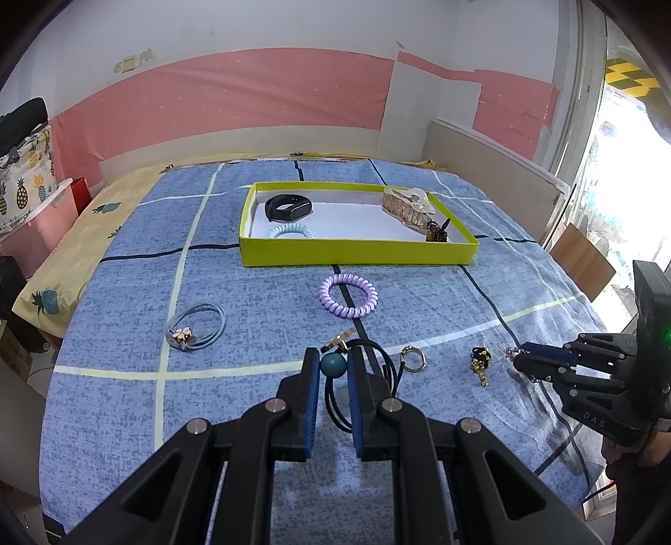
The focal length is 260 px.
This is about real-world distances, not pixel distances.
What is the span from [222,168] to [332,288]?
15.12 inches

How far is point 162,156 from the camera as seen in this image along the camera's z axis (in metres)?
1.088

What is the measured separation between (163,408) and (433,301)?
25.4cm

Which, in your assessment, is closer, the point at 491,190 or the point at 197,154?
the point at 491,190

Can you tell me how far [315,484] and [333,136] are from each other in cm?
150.2

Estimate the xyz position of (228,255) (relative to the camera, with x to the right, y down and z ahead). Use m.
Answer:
(-0.110, -0.035, 0.259)

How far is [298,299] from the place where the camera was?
227mm

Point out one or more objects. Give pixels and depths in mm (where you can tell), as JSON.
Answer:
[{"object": "pink bin", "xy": [42, 218]}, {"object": "small dark clip", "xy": [437, 231], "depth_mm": 310}, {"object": "yellow-green box", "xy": [357, 252], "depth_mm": 257}, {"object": "gold charm", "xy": [182, 335], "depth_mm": 169}, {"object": "pale blue spiral tie", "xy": [292, 229]}, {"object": "low board", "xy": [495, 155], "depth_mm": 861}]

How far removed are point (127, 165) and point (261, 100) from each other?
87.5cm

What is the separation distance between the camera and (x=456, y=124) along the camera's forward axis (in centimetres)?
109.0

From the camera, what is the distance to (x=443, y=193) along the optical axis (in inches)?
19.19

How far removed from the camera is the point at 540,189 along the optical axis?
0.674 m

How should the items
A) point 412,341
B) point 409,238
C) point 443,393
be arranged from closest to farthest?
point 443,393 → point 412,341 → point 409,238

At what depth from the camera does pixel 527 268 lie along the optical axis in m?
0.324

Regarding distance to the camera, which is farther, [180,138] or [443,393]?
[180,138]

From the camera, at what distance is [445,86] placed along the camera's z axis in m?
1.068

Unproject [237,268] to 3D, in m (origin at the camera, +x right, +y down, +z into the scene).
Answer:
(-0.095, -0.020, 0.247)

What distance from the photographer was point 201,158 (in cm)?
116.4
